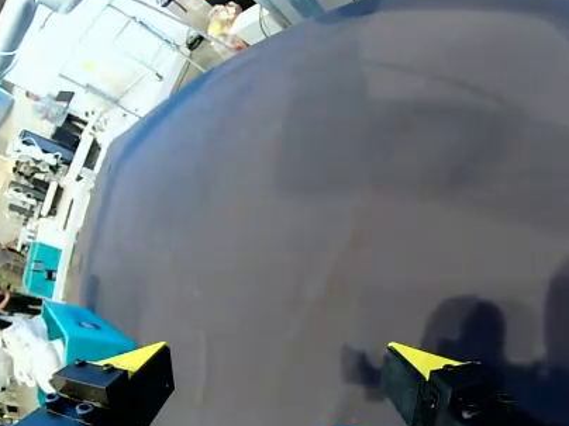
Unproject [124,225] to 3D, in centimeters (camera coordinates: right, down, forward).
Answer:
(-38.9, 2.5, 65.2)

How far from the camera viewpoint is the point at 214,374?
0.334 meters

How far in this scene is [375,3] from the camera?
0.411 meters

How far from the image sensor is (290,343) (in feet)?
0.954

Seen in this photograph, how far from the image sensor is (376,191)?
29.7cm

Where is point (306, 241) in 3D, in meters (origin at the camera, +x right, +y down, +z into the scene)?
(0.024, 0.031, 0.327)

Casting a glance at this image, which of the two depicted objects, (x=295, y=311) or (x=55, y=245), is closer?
(x=295, y=311)

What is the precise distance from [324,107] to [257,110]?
0.137 m

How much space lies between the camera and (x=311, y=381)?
0.260 metres

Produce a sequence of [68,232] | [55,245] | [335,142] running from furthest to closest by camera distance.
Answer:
[55,245]
[68,232]
[335,142]

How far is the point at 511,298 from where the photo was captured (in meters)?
0.184

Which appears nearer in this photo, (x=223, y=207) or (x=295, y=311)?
(x=295, y=311)

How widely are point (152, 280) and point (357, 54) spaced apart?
0.507 meters

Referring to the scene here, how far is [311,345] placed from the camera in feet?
0.910

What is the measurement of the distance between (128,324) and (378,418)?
0.488 meters

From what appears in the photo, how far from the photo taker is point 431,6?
33.7cm

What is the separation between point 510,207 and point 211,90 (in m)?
0.606

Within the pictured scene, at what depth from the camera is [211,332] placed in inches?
14.27

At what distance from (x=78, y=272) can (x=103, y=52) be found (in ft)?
10.811

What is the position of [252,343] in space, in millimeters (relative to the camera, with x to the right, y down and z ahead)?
(-36, 151, 319)

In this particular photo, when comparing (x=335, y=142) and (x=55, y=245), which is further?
(x=55, y=245)

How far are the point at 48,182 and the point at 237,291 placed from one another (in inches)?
246.07

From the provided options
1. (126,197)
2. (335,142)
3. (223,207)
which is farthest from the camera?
(126,197)
